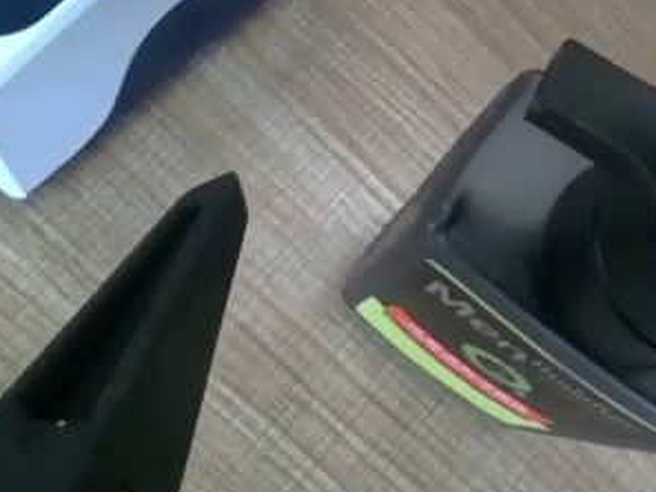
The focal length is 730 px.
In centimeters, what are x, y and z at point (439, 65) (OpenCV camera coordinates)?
(3.3, -5.3, 21.1)

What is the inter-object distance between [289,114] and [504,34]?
7.1cm

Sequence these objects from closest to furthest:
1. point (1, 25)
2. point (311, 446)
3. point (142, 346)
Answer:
1. point (142, 346)
2. point (1, 25)
3. point (311, 446)

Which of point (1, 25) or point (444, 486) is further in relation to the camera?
point (444, 486)

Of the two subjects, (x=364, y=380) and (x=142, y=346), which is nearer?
(x=142, y=346)

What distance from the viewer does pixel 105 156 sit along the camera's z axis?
19.6 cm

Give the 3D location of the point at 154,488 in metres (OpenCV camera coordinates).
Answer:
(-0.020, 0.028, 0.090)

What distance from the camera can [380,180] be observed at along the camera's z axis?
0.665 ft

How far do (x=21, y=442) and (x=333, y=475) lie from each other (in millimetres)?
122

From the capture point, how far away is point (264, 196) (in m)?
0.199

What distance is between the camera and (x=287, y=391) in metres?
0.191

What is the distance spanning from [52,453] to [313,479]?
0.121 m

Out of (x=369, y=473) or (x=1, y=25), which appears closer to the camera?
(x=1, y=25)

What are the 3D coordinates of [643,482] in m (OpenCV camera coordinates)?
(0.090, 0.068, 0.195)

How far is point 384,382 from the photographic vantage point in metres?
0.193

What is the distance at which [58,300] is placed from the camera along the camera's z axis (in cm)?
19.0

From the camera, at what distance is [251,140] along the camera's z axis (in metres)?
0.201

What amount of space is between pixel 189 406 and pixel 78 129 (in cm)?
9.7

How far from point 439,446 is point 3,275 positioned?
11.5cm

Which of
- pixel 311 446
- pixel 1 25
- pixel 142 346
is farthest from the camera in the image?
pixel 311 446

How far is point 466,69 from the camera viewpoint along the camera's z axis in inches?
8.32

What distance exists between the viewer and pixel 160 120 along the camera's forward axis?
7.85 inches
